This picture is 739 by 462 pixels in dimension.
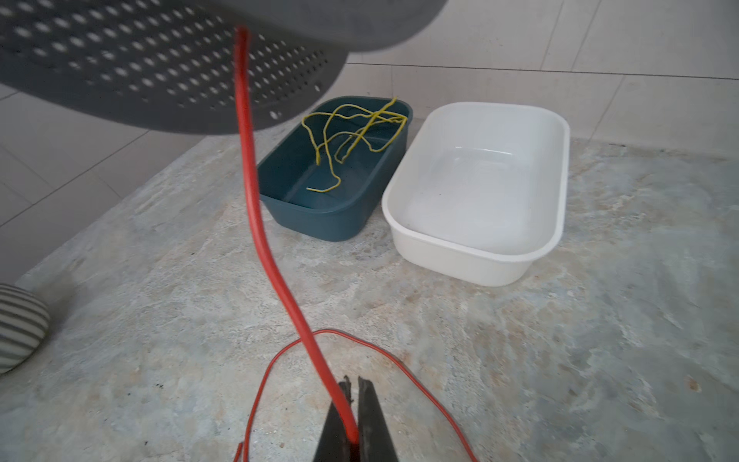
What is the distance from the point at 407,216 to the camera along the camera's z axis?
1.098ft

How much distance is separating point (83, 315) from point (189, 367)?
0.191 m

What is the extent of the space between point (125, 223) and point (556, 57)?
69.8 centimetres

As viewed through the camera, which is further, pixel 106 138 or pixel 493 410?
pixel 106 138

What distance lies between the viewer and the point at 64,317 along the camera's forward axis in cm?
33.7

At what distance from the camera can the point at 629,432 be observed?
0.190m

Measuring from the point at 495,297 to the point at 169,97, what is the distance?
285 mm

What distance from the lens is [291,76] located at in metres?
0.113

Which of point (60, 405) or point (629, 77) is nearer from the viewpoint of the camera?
point (60, 405)

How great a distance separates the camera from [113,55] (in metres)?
0.074

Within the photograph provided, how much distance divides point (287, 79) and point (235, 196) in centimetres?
36.0

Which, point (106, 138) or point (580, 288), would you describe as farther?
point (106, 138)

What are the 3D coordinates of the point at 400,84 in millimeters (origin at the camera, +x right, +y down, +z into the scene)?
(84, -290, 489)

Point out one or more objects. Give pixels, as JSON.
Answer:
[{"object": "yellow wire", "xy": [353, 133]}]

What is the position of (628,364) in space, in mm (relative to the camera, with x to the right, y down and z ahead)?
(225, 88, 213)

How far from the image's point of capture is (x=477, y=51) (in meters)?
0.398

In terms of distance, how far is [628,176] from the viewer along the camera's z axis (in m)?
0.327

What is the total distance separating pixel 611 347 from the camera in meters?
0.222
